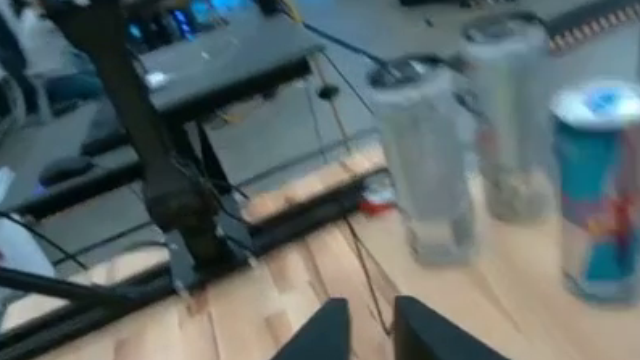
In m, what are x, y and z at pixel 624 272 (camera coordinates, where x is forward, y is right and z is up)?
(0.315, 0.188, -0.057)

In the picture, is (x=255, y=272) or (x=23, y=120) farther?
(x=23, y=120)

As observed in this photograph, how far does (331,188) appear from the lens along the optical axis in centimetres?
84.7

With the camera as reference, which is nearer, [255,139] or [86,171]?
[86,171]

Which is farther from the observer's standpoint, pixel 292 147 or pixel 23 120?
pixel 23 120

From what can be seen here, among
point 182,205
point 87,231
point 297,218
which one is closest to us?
point 182,205

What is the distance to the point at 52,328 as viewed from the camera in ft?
2.44

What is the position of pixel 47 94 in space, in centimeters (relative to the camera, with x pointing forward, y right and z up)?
(405.8, -207.9, 64.6)

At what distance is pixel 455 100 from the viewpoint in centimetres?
36.7

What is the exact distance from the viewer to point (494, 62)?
1.196 ft

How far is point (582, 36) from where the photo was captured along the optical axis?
3199 mm

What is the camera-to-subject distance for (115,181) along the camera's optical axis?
112.4 cm

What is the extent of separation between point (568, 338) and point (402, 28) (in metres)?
4.41

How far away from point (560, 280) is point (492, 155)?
107mm

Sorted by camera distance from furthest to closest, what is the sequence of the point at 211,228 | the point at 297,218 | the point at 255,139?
the point at 255,139
the point at 297,218
the point at 211,228

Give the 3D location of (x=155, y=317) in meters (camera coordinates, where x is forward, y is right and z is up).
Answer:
(0.716, -0.229, -0.191)

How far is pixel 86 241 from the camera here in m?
2.87

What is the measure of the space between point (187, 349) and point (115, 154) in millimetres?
661

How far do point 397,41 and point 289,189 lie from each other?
3.54 metres

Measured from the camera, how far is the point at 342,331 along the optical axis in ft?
0.28

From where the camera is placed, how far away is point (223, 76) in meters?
1.13

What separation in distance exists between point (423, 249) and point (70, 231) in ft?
10.01

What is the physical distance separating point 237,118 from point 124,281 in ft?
10.45
